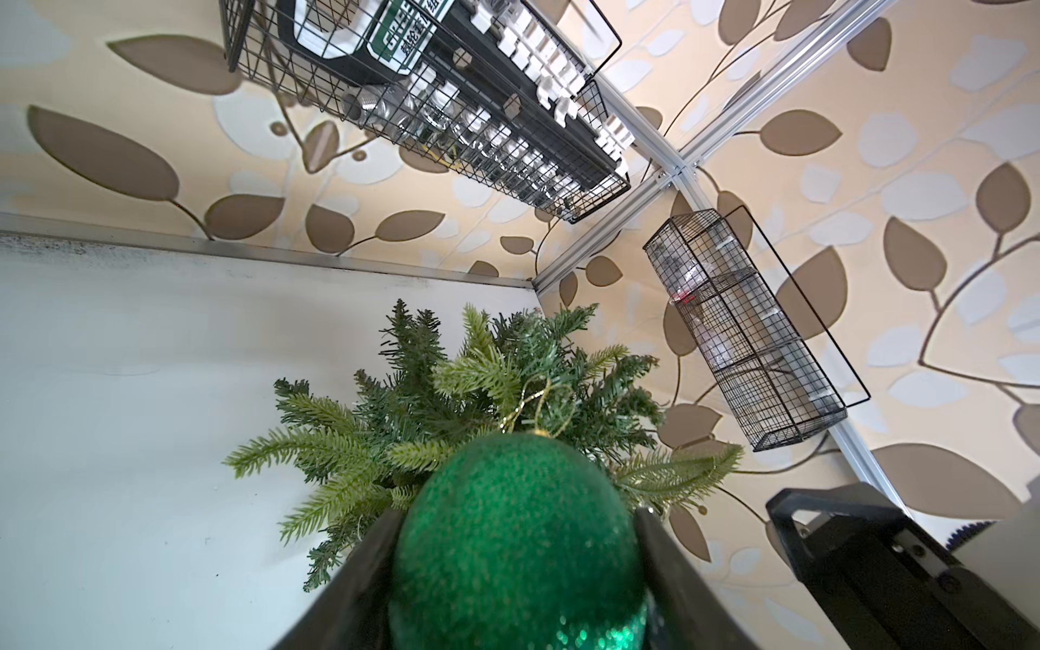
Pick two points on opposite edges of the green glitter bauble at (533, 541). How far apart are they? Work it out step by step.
True span ≈ 5.0 cm
Edge pixels: (398, 541), (637, 541)
Apparent span = 637 − 398 = 239 px
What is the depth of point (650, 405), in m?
0.189
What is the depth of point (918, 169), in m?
0.524
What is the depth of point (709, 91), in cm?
60.9
